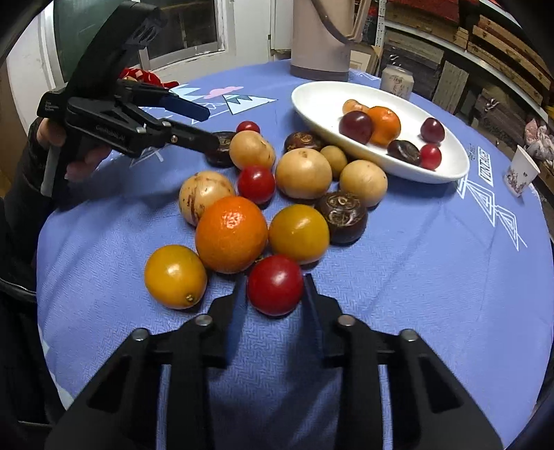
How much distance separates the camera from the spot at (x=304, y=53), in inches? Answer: 14.8 inches.
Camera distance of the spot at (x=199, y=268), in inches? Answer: 4.4 inches.
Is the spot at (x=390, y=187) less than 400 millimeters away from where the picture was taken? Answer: Yes.
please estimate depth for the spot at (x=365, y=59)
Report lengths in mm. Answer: 919 millimeters.
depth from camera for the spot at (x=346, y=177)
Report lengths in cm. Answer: 16.3 centimeters.
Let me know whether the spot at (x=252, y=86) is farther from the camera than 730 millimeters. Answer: No.
